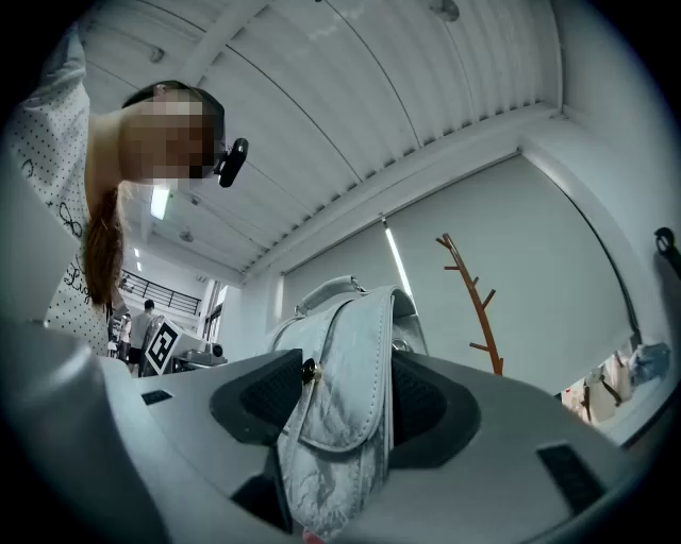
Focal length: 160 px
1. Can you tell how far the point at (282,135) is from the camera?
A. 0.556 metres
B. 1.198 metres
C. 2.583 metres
B
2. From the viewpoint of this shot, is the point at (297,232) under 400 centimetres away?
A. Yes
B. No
A
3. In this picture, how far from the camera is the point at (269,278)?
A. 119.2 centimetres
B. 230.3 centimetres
B
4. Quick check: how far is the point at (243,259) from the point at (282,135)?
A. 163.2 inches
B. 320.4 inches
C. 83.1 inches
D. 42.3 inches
C
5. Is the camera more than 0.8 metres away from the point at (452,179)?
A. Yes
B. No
A
